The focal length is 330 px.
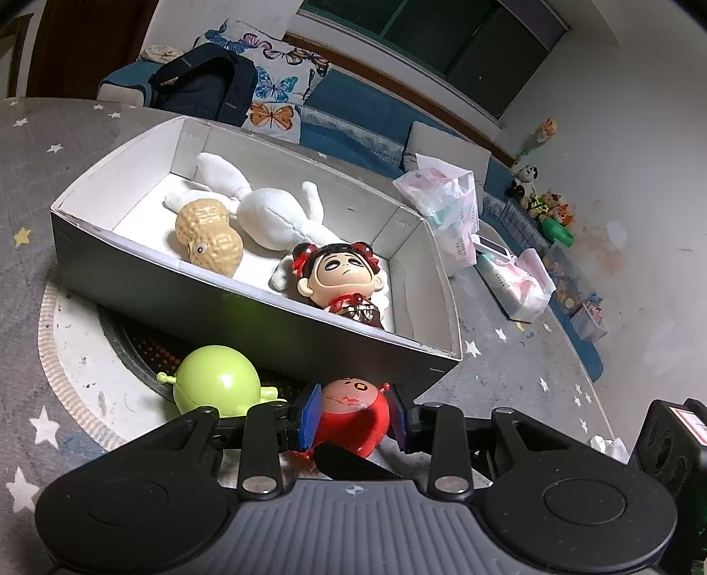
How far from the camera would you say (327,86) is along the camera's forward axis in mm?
1461

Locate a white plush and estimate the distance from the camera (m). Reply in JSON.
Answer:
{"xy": [274, 212], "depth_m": 0.254}

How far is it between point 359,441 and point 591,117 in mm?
2788

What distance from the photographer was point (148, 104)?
0.794m

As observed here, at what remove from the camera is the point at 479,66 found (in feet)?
6.935

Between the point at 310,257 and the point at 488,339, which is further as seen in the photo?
the point at 488,339

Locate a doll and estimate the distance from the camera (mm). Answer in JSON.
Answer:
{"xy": [345, 279], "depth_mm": 238}

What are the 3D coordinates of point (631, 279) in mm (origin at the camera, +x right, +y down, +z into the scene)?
(1687, -192, 1485)

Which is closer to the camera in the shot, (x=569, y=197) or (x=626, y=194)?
(x=626, y=194)

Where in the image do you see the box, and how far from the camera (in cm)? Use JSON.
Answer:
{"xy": [265, 305], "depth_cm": 16.4}

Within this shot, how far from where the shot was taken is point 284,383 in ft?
0.711

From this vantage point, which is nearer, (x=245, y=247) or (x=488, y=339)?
(x=245, y=247)

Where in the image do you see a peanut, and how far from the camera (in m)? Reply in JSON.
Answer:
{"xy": [210, 239], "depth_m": 0.218}

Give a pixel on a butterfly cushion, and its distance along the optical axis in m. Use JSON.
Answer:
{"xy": [279, 89], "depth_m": 1.222}

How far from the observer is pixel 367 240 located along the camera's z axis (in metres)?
0.357

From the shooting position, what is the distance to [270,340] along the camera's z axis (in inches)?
7.33

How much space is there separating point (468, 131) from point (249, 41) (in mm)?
1833

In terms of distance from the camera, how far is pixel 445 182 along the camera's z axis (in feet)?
1.122

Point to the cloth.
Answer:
[27, 177]

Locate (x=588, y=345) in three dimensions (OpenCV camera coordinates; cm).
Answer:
(140.3, 20.6, 161.7)

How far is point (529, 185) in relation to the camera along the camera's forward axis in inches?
84.74

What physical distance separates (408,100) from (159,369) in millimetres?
2401

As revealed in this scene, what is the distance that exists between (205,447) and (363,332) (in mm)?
120
